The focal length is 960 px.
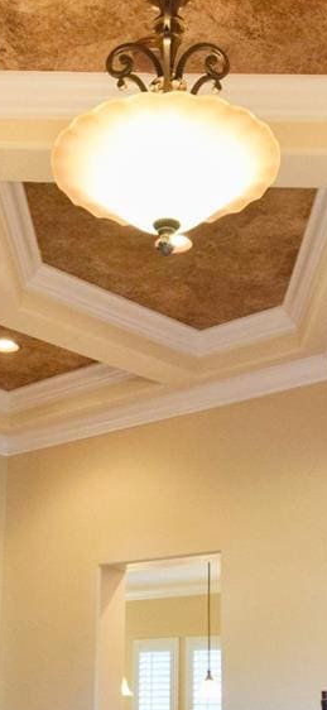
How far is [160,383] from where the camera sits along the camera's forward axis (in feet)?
16.7

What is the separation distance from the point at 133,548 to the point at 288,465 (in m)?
1.03

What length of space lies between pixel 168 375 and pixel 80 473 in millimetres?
945

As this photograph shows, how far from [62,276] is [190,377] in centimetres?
100

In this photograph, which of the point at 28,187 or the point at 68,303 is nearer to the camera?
the point at 28,187

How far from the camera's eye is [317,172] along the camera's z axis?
10.3 feet

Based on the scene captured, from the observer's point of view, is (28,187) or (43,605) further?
(43,605)

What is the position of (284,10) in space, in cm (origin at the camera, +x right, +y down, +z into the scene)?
(34, -94, 281)

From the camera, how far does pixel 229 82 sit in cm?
307

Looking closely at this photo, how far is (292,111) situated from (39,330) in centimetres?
175

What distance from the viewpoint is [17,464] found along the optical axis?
19.1ft

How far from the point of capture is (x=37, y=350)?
16.7 feet

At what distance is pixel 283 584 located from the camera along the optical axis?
4.40 meters

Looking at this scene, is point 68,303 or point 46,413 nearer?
point 68,303

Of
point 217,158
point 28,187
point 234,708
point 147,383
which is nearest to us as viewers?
point 217,158

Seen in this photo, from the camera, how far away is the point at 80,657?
509 cm

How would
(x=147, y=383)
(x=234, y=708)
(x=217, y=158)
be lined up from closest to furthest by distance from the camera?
(x=217, y=158), (x=234, y=708), (x=147, y=383)

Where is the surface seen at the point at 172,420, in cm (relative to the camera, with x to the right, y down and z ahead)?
(5, 35, 517)

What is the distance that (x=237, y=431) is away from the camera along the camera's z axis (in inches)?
191

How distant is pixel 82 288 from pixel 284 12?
71.4 inches

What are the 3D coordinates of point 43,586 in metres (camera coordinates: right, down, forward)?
(-0.69, 1.33, 5.41)

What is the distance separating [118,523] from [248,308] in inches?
56.2

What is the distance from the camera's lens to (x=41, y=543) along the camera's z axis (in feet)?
18.1
